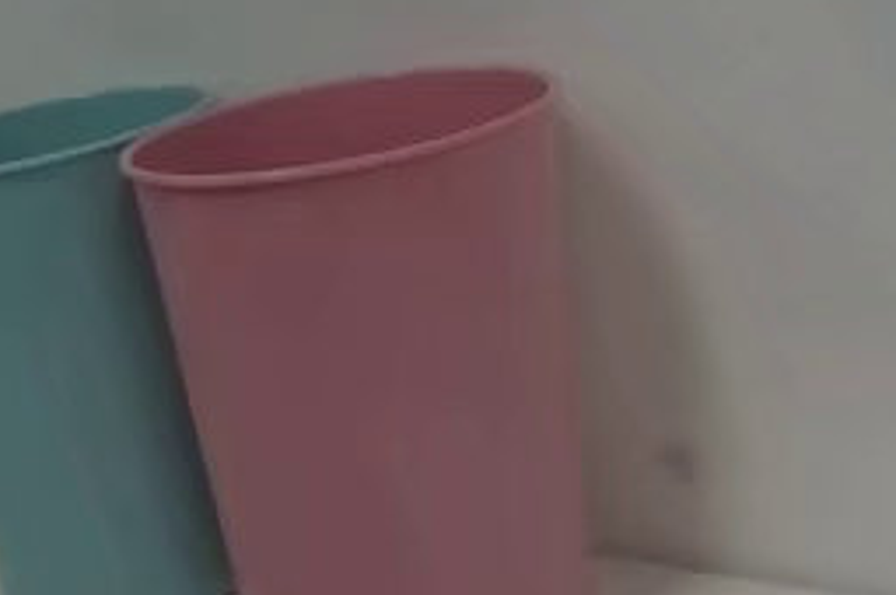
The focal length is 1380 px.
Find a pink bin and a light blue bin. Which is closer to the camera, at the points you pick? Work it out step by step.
Pink bin: at (372, 341), depth ≈ 47.2 cm
Light blue bin: at (36, 302), depth ≈ 57.8 cm
Depths: 47.2 < 57.8
Answer: pink bin
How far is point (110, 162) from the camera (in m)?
0.557
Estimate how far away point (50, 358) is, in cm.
59.1
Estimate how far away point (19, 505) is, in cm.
63.8
